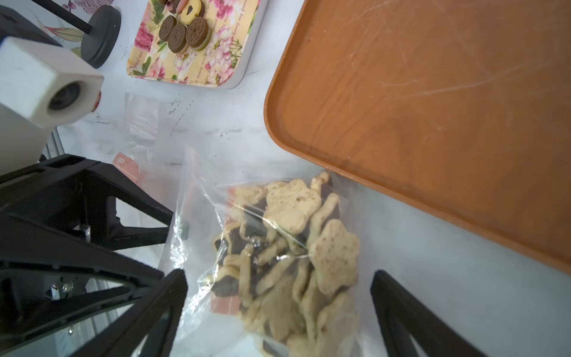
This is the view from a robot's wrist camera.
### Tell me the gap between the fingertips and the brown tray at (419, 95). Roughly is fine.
Roughly 12 centimetres.

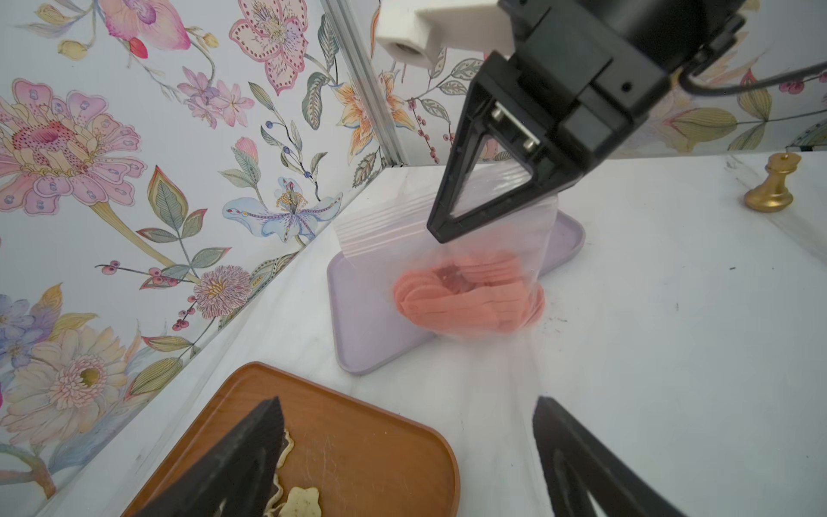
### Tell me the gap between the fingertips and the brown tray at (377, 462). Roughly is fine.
Roughly 18 centimetres.

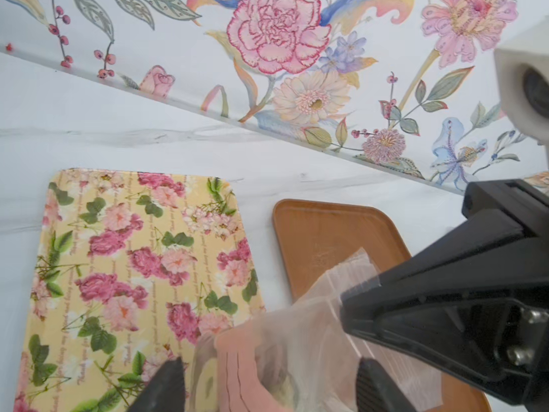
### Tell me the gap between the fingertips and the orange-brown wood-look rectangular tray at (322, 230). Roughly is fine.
Roughly 40 centimetres.

